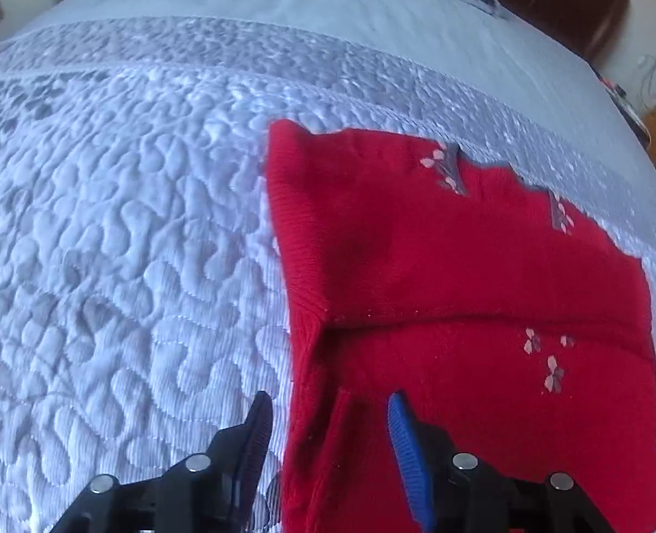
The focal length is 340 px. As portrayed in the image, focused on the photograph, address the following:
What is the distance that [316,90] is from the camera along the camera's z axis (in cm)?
29.9

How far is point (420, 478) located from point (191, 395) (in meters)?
0.121

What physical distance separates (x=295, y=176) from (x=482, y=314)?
0.156 metres

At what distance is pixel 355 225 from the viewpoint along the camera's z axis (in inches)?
8.73

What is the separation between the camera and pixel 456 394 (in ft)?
0.594

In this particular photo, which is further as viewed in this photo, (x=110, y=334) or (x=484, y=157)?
(x=484, y=157)

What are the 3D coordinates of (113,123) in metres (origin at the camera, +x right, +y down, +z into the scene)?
(-0.171, -0.122, 0.214)

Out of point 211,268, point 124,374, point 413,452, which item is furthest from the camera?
point 211,268

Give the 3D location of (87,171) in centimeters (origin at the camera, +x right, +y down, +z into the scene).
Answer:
(-16.9, -7.5, 18.8)

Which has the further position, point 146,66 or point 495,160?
point 495,160

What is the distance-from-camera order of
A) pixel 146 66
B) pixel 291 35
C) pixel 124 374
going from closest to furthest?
pixel 124 374 < pixel 146 66 < pixel 291 35

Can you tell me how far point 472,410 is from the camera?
7.00 inches

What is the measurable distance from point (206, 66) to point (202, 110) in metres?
0.082

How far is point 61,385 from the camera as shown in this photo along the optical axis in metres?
0.125

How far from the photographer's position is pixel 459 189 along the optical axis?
0.286m

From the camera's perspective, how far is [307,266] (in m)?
0.184

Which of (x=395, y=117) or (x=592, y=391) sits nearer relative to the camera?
(x=592, y=391)

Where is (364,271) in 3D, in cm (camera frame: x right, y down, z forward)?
(2.2, 0.3, 20.0)

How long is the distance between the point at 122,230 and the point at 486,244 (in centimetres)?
26.5

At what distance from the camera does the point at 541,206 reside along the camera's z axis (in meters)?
0.320

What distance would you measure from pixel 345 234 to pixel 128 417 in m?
0.164

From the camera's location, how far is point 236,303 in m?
0.181

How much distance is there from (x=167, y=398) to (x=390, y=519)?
0.128m
